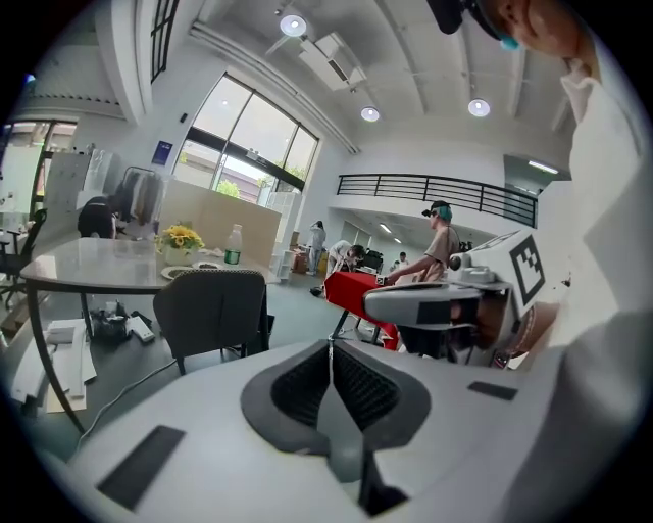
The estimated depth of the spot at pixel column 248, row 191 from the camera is 367 cm.
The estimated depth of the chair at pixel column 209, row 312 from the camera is 44 cm.
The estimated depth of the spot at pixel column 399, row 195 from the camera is 407 cm.
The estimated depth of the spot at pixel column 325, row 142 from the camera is 446 cm.
